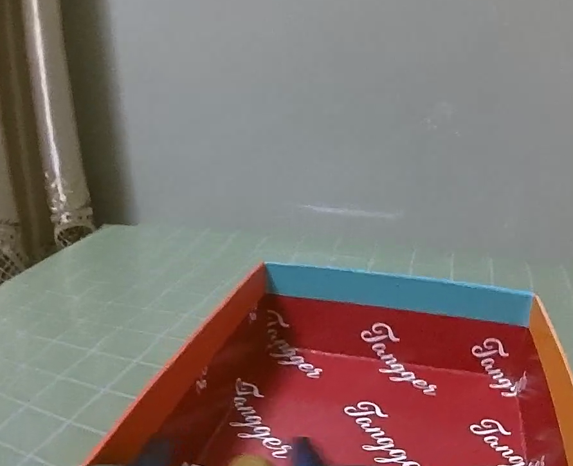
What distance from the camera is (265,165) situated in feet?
1.799

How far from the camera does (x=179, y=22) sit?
1.752 feet

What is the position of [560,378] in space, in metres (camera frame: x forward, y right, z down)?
(0.176, 0.120, 0.055)

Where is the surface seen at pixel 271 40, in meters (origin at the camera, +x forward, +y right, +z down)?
(0.503, -0.011, -0.215)

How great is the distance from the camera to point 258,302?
0.269m

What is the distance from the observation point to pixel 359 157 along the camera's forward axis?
50.5cm

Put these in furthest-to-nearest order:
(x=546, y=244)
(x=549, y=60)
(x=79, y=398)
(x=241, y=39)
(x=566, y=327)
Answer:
(x=241, y=39), (x=546, y=244), (x=549, y=60), (x=566, y=327), (x=79, y=398)

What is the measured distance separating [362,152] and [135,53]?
312 millimetres

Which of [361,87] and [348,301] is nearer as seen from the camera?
[348,301]

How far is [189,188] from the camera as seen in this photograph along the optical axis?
597 mm

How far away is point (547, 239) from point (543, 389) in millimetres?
298

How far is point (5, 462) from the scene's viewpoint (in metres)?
0.188

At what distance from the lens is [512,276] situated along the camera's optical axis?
40.2 cm

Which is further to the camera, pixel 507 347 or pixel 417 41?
pixel 417 41

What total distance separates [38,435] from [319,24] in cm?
45.5

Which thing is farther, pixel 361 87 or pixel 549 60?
pixel 361 87

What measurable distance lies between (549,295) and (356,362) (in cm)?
20.7

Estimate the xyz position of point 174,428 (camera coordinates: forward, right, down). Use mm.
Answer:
(178, -45, 78)

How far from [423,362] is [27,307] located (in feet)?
1.017

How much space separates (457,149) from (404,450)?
34.0 centimetres

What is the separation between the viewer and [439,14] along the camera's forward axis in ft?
1.413

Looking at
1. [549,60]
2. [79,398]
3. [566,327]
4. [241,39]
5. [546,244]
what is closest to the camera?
[79,398]

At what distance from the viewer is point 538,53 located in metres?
0.403
